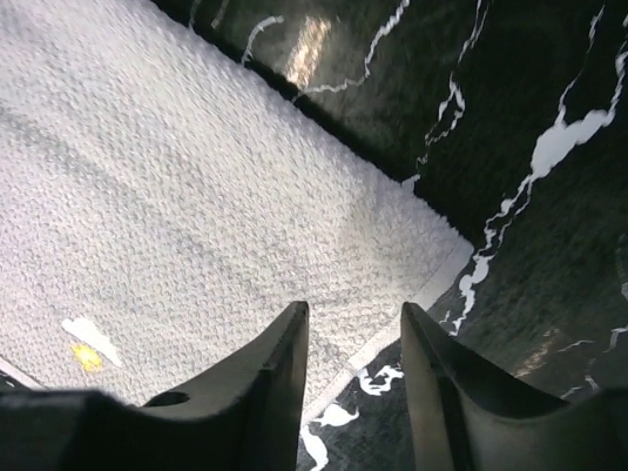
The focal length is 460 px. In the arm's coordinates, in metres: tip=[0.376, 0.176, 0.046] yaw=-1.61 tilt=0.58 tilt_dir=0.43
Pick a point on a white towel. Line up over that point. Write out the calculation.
White towel: pixel (162, 200)
Where the gripper would land: (383, 266)
Offset right in the picture ≈ -0.102 m
Offset up in the picture ≈ 0.021 m
Picture right, in the arm's axes = (cos(yaw), sin(yaw)) = (cos(-1.61), sin(-1.61)) = (-0.039, -0.999)
Picture up, in the arm's axes = (-sin(yaw), cos(yaw)) = (0.999, -0.039)
Move = offset right * picture right + offset up * picture up = -0.102 * (-0.039, -0.999) + 0.021 * (0.999, -0.039) = (0.025, 0.101) m
New position = tip + move = (0.376, 0.176) + (0.025, 0.101) = (0.401, 0.277) m
Distance to move = sqrt(0.025^2 + 0.101^2) = 0.104 m
Lined up before moving (within 0.02 m)? 0.104 >= 0.02, so no
